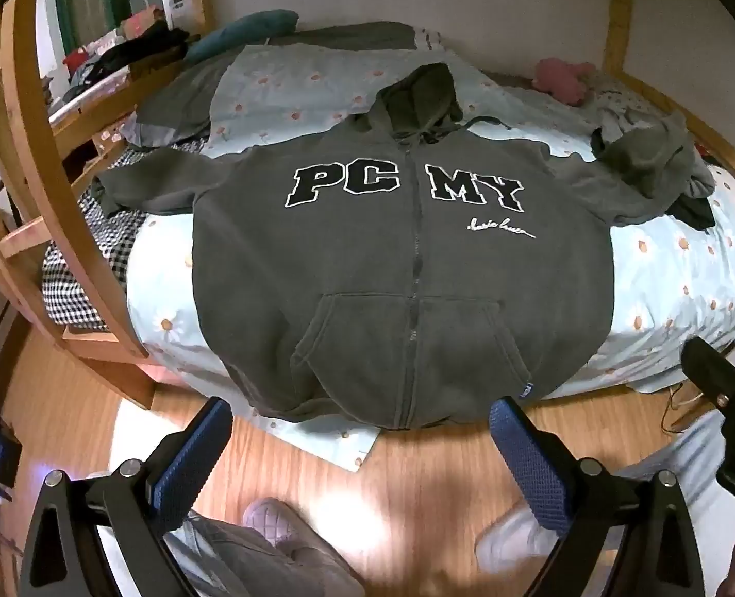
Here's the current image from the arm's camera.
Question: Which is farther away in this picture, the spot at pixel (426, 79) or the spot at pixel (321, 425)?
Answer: Between the spot at pixel (321, 425) and the spot at pixel (426, 79), the one that lies farther from the camera is the spot at pixel (321, 425).

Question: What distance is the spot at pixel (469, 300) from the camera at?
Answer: The spot at pixel (469, 300) sits 37.8 cm from the camera.

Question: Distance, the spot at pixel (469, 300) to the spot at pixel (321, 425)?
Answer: The actual distance between the spot at pixel (469, 300) and the spot at pixel (321, 425) is close to 54.5 cm.

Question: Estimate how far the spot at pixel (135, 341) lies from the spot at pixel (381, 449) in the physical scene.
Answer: The distance separating the spot at pixel (381, 449) and the spot at pixel (135, 341) is roughly 60.3 cm.

